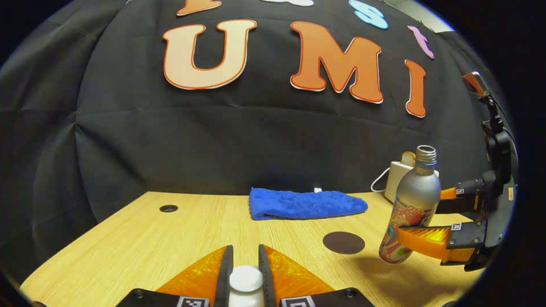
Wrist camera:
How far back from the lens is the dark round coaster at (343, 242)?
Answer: 314 millimeters
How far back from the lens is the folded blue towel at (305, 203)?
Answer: 484 millimeters
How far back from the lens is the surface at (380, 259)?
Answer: 240 millimeters
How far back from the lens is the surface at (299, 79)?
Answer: 527 millimeters
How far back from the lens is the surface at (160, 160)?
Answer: 505 millimeters
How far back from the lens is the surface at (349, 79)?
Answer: 529 millimeters
